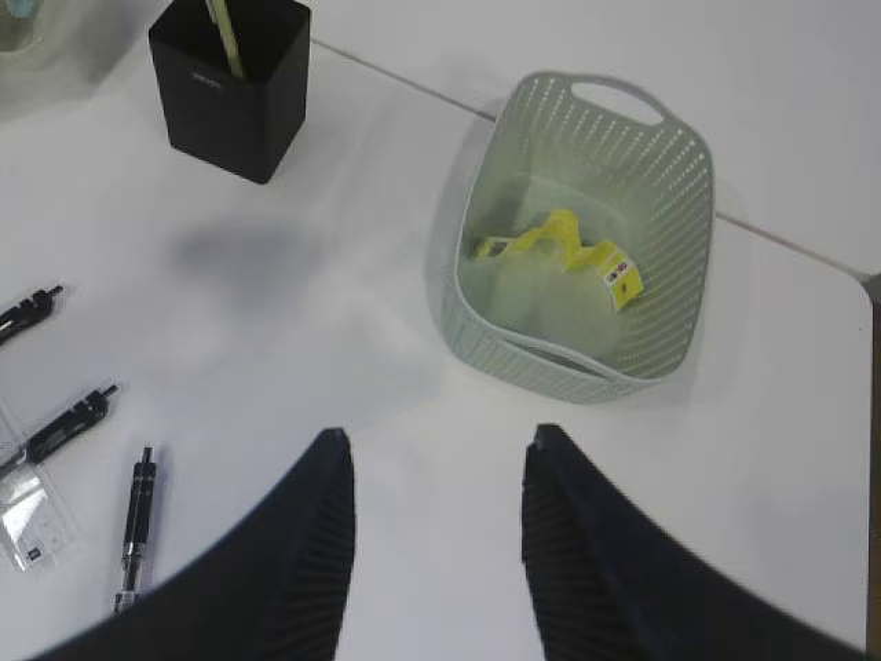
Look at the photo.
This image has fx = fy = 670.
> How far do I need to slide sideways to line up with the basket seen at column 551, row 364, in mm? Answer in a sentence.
The TCP must translate sideways to align with the basket seen at column 551, row 364, by 69 mm to the right.
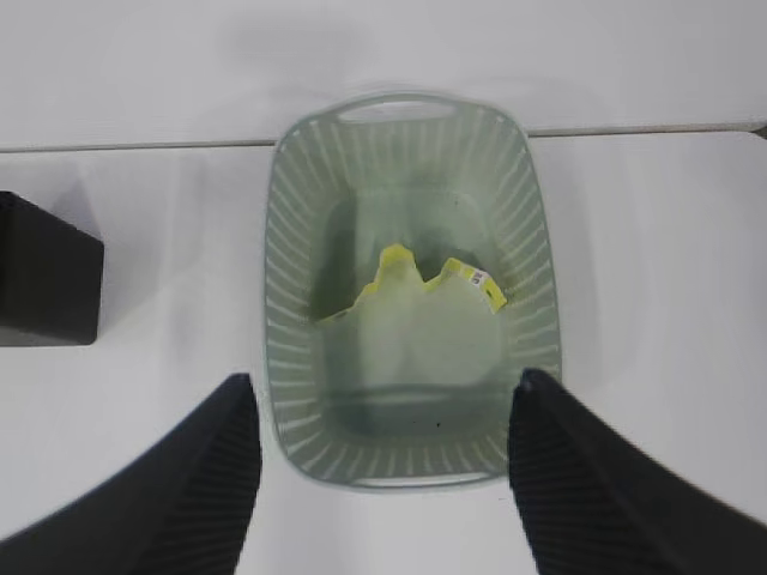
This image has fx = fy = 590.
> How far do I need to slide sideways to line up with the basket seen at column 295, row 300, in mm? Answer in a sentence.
The TCP must translate sideways to align with the basket seen at column 295, row 300, by 48 mm to the left.
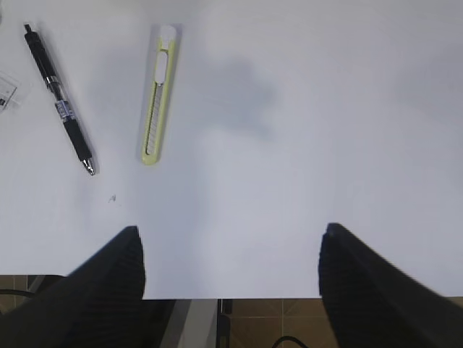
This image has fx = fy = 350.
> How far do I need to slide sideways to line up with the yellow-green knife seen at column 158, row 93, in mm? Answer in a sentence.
The TCP must translate sideways to align with the yellow-green knife seen at column 158, row 93, by 61 mm to the left.
